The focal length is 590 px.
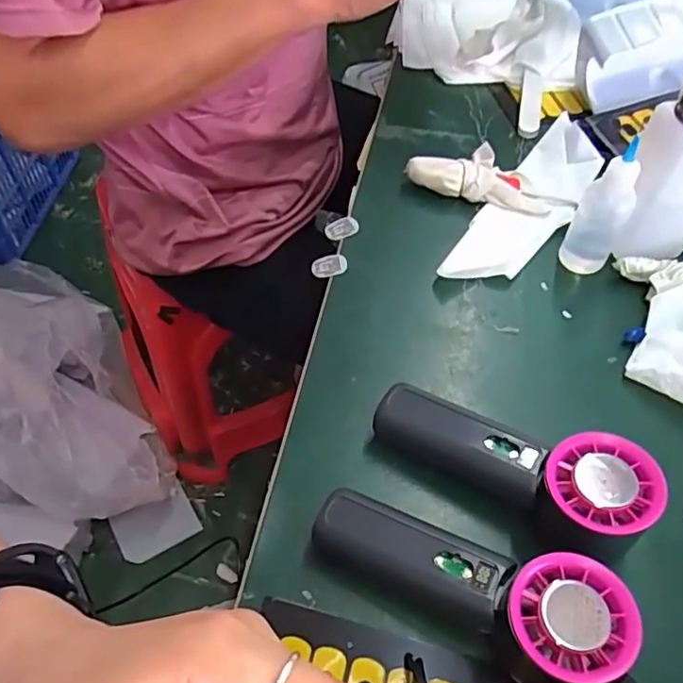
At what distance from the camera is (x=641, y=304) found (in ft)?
1.462

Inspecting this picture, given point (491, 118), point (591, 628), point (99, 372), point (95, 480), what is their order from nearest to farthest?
point (591, 628)
point (491, 118)
point (95, 480)
point (99, 372)

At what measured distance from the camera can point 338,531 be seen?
11.79 inches

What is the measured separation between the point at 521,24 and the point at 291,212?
0.979ft

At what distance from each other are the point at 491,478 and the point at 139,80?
1.284ft

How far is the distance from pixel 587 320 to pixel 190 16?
15.01 inches

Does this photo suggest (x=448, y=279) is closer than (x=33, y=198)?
Yes

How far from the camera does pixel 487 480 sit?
326mm

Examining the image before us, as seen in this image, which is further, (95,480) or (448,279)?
(95,480)

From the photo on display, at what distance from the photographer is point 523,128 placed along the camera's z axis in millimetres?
555

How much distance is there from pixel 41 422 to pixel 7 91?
22.38 inches

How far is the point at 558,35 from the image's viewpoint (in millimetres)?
625

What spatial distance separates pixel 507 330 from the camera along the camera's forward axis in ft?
1.384

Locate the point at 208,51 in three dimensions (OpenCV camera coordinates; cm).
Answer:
(-10.5, -22.5, 48.8)

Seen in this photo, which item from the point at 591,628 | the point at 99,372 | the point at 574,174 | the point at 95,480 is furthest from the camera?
the point at 99,372

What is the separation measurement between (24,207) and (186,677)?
145.9 cm

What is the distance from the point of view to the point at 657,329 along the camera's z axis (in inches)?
15.94

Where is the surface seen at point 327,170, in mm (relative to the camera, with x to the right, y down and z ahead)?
(-16, -204, 736)

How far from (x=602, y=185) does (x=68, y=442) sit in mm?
812

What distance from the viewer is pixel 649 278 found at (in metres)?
0.437

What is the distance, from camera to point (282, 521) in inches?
13.20

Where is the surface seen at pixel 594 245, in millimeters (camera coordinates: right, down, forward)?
(186, -69, 442)
